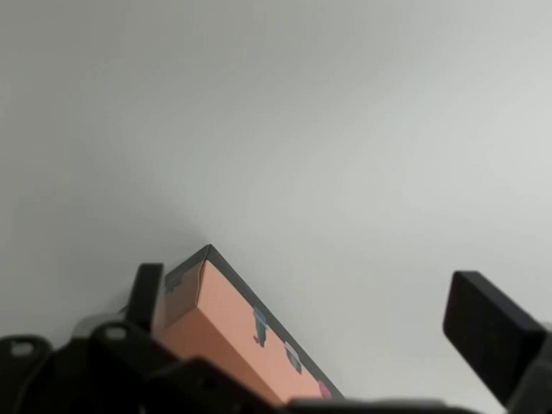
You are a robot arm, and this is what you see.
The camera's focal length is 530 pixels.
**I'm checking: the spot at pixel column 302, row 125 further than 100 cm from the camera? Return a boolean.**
False

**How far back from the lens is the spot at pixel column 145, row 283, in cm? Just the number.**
13.7

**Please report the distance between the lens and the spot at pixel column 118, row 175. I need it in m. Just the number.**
0.448

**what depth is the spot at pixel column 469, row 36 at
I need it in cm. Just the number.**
43.2

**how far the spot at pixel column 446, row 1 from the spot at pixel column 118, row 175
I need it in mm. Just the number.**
294

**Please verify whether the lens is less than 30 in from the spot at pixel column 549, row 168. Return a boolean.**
True

